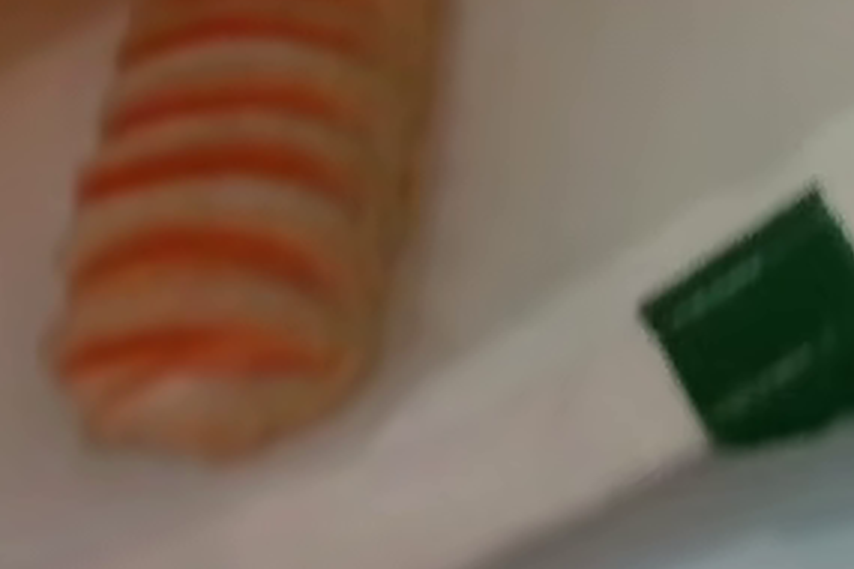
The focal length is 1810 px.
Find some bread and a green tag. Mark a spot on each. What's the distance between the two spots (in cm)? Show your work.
Bread: pixel (244, 142), depth ≈ 34.2 cm
Green tag: pixel (780, 318), depth ≈ 31.0 cm
Gap in the image plane ≈ 10.4 cm
Depth gap = 34.2 - 31.0 = 3.2 cm
Distance = sqrt(gap in the image plane^2 + depth gap^2) = sqrt(10.4^2 + 3.2^2) = 10.9 cm
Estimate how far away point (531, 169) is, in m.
0.366
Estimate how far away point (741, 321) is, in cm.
31.1
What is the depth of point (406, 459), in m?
0.330
